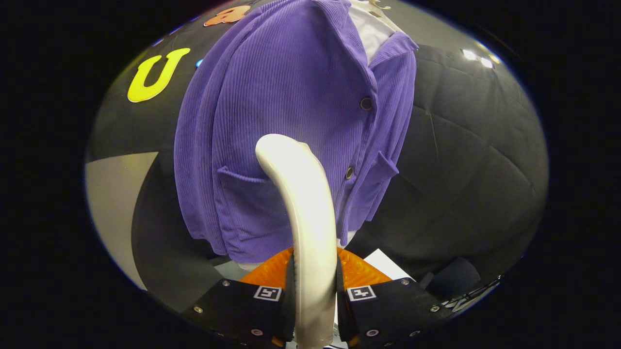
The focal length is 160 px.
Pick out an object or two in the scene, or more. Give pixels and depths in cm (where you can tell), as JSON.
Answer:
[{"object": "garment steamer", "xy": [305, 208], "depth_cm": 11.4}, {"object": "black booth wall", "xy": [465, 145]}, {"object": "purple corduroy jacket", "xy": [286, 121], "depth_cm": 17.4}, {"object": "patch pocket", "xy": [242, 194], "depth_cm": 18.1}]

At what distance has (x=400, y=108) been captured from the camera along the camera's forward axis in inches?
9.40

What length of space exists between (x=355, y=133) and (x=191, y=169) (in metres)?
0.234

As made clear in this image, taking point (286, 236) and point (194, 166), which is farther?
point (286, 236)

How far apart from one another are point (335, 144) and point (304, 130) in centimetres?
5.2

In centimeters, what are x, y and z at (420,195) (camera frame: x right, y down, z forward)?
(50.4, 8.1, 64.0)

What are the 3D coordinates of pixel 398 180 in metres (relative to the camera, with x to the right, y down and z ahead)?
(0.418, -0.005, 0.726)

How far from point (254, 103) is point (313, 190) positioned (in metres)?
0.125

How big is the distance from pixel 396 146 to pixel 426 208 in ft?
1.707

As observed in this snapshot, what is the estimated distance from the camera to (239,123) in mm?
149

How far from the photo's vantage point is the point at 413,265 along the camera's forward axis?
655 mm

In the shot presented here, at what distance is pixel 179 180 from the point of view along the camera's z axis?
0.512 ft

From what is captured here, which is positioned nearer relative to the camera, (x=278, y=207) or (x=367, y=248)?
(x=278, y=207)

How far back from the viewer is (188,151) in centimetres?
14.5

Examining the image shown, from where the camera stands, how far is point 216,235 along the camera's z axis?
0.206 m

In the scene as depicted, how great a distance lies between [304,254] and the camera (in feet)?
0.341

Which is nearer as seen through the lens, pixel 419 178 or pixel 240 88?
pixel 240 88

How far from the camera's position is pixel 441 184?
1.810 ft
